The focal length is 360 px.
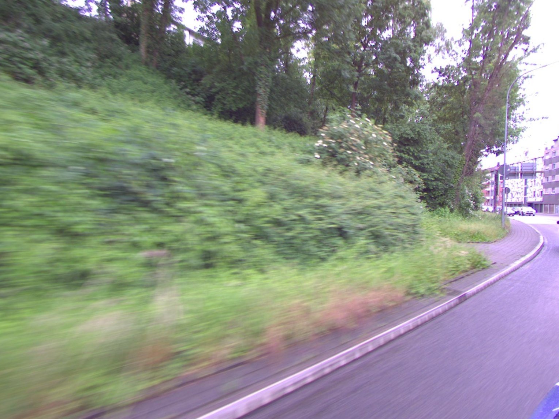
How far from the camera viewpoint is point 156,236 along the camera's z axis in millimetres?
4251

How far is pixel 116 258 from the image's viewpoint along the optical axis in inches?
161

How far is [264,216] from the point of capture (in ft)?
18.9

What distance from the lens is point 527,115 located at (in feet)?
71.4

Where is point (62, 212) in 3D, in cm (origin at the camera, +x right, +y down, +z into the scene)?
(-225, 3, 374)

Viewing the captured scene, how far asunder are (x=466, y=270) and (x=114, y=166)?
22.9 feet

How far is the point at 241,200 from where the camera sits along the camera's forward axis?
6.22 m

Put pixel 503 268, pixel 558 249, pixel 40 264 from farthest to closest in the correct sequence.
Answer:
pixel 558 249 → pixel 503 268 → pixel 40 264

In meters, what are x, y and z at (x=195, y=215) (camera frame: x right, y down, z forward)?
(-1.10, 0.08, 4.79)

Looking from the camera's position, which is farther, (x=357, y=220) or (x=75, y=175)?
(x=357, y=220)

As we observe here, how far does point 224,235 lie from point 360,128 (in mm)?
10426

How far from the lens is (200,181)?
5.18 metres

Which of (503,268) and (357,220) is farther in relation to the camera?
(503,268)

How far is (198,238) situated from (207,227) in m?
0.21

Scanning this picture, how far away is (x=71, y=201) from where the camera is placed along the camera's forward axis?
3.87 metres

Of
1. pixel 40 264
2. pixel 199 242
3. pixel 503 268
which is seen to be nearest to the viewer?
pixel 40 264

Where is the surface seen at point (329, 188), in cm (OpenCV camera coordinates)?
(97, -40, 702)

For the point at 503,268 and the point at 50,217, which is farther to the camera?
the point at 503,268

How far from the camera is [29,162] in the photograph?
3998 mm

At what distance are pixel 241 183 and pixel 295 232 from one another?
1.23 meters

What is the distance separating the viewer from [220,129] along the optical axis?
13.2 meters

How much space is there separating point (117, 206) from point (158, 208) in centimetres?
49

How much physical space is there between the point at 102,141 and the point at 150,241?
4.31 feet
